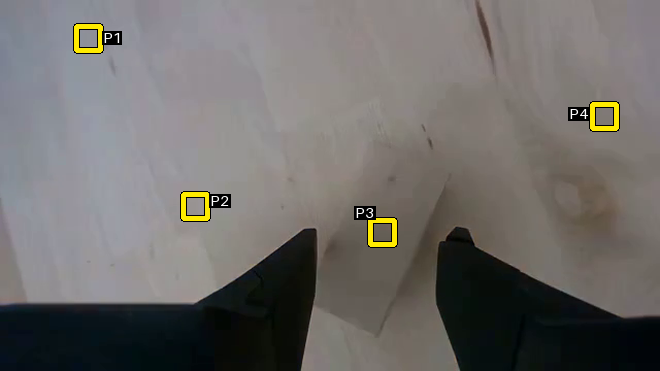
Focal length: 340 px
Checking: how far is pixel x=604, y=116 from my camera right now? 132 millimeters
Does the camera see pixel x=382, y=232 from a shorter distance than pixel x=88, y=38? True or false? True
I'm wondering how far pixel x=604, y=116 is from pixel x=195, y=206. 175 millimeters
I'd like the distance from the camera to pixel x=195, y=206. 150 millimeters
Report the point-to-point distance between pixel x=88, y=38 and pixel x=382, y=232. 168 millimeters
